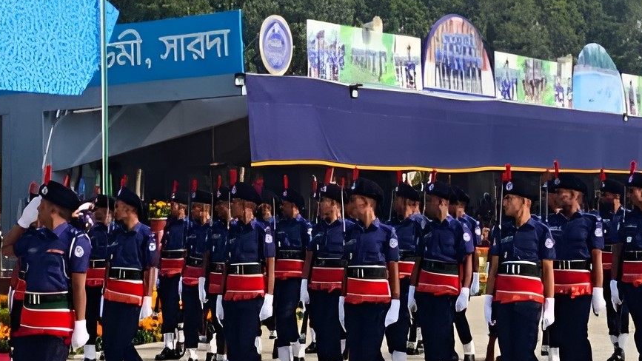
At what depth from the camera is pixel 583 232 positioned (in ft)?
39.6

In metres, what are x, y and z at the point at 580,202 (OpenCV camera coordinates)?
(2.69, 0.23, 12.47)

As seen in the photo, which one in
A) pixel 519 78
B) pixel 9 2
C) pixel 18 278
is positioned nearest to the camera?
pixel 18 278

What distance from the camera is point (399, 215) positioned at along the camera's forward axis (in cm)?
1324

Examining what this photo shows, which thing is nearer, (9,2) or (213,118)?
(9,2)

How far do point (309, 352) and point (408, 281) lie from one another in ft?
10.6

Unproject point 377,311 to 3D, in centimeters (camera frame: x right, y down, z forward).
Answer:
(50, 117, 1092)

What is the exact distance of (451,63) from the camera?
31.7 m

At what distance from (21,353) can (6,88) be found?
41.5 ft

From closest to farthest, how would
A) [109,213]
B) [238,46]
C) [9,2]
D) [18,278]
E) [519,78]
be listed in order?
[18,278] < [109,213] < [9,2] < [238,46] < [519,78]

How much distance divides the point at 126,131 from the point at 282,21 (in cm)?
504

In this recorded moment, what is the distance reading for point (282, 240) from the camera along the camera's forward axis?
14.7m

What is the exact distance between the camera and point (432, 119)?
30.0 metres

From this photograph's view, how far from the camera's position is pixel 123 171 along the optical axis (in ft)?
99.8

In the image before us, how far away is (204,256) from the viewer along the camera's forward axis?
42.1ft

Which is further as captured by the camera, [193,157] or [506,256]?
[193,157]

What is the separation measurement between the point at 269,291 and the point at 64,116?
19.7 meters

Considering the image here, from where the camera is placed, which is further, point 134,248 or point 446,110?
point 446,110

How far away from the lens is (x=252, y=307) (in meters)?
11.4

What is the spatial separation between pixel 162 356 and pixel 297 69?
184 ft

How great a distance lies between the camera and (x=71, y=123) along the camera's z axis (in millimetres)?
30216

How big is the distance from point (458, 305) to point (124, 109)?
61.8 ft

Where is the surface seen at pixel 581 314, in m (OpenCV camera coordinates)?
(2.53, 1.30, 11.72)
